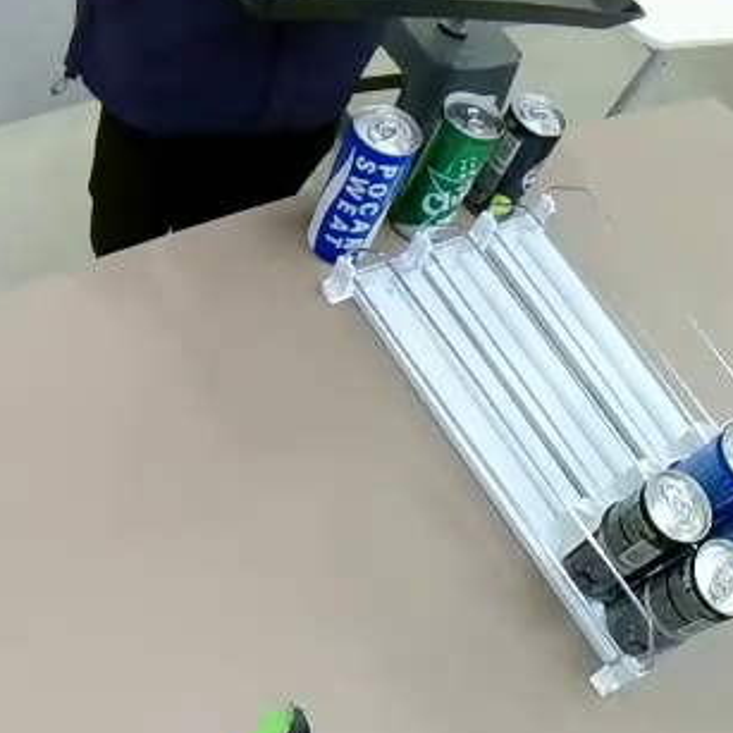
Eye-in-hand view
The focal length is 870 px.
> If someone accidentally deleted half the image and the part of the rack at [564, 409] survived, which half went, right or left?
left
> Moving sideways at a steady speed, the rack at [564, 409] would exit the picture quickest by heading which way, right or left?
right
